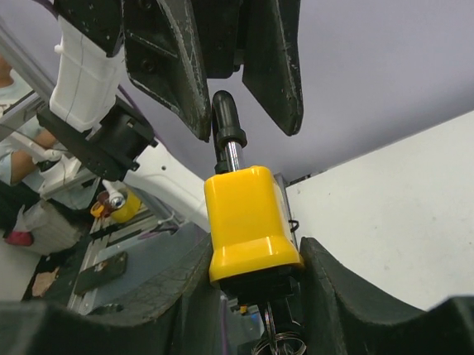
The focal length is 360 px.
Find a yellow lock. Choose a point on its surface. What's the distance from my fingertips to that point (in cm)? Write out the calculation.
Where the fingertips would meet: pixel (260, 242), depth ≈ 14.9 cm
Yellow lock: pixel (251, 237), depth ≈ 10.7 cm
Ahead = object depth - fingertip depth = 10.7 - 14.9 = -4.2 cm
Right of the fingertips ≈ -0.2 cm
Down from the fingertips ≈ -0.6 cm
Total distance = sqrt(ahead^2 + right^2 + down^2) = sqrt((-4.2)^2 + (-0.2)^2 + (-0.6)^2) = 4.2 cm
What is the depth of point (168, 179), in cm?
51.3
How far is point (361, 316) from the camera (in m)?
0.07
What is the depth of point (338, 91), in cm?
73.5
